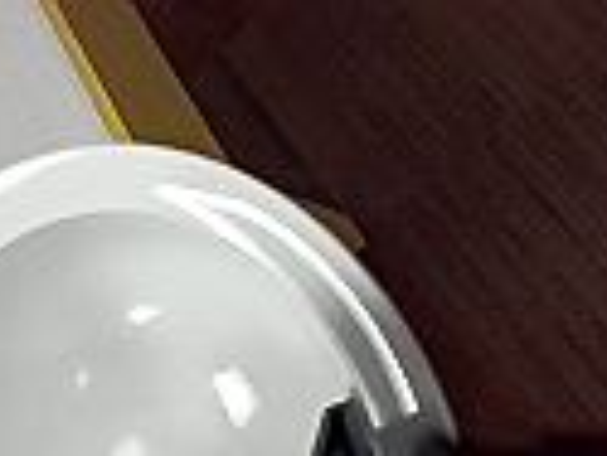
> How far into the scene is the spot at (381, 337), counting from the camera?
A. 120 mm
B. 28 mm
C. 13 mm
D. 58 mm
A
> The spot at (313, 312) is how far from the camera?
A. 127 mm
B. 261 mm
A
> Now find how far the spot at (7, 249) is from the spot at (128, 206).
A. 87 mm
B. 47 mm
B
